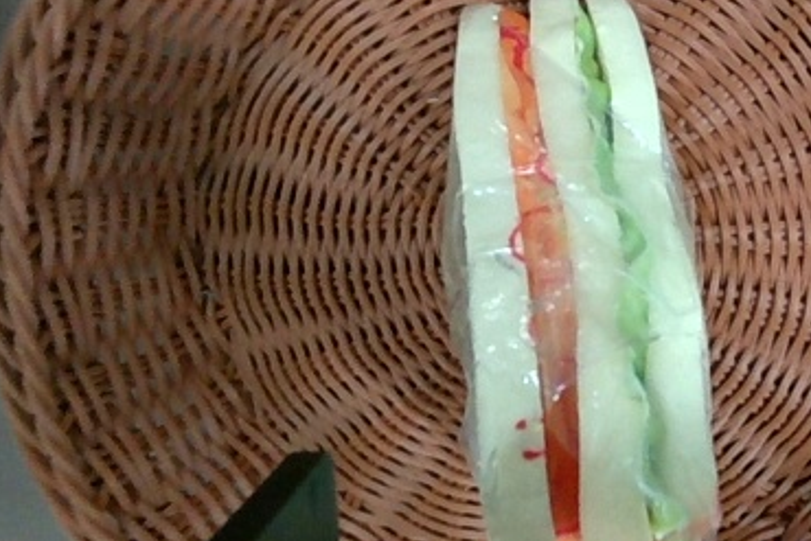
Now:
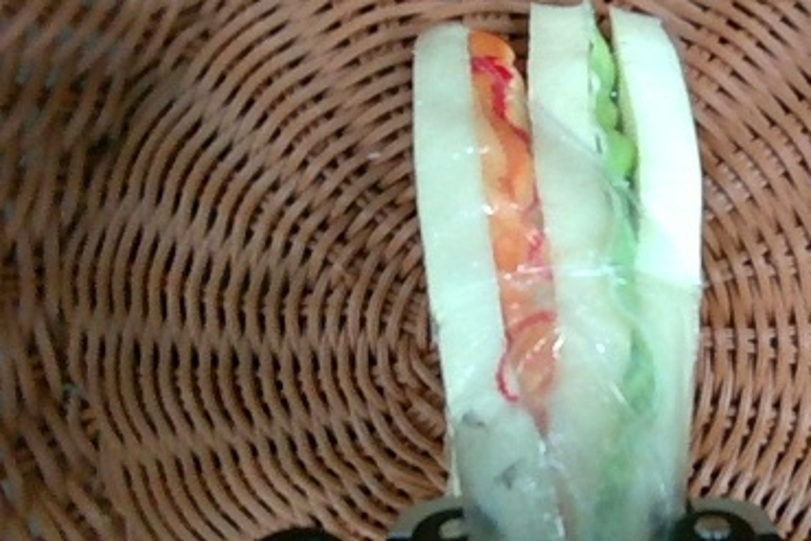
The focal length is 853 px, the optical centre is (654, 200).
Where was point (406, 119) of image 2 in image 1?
[454, 73]
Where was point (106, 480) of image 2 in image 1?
[237, 365]
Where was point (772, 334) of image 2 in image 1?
[750, 229]
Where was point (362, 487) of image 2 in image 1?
[434, 363]
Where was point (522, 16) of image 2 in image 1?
out of view
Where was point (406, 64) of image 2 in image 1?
[453, 29]
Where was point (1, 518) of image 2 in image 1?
[166, 389]
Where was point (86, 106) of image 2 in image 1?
[211, 72]
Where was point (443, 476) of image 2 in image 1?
hidden
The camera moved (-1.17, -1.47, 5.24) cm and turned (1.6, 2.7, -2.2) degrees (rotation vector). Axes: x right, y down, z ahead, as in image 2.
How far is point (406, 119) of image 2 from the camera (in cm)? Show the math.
Match in image 1: (454, 73)
Lens distortion: small
Without the rotation = (454, 73) rotated by (-1.6, -2.7, 2.2) degrees = (417, 87)
Shift in y = 87 - 119 = -32 px
Pixels from centre = 87 - 200 = -113 px
Depth = (focal length · move down - pixels from centre · move ahead) / shift = (853 · (-1.47) - (-113) · 5.24) / (-32) = (-1253.91 - (-592.12)) / (-32) = -661.79 / (-32) = 20.7 cm
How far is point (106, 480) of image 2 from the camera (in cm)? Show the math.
Match in image 1: (237, 365)
Lens distortion: small
Without the rotation = (237, 365) rotated by (-1.6, -2.7, 2.2) degrees = (177, 377)
Shift in y = 377 - 480 = -103 px
Pixels from centre = 377 - 200 = 177 px
Depth = (focal length · move down - pixels from centre · move ahead) / shift = (853 · (-1.47) - 177 · 5.24) / (-103) = (-1253.91 - 927.48) / (-103) = -2181.39 / (-103) = 21.2 cm
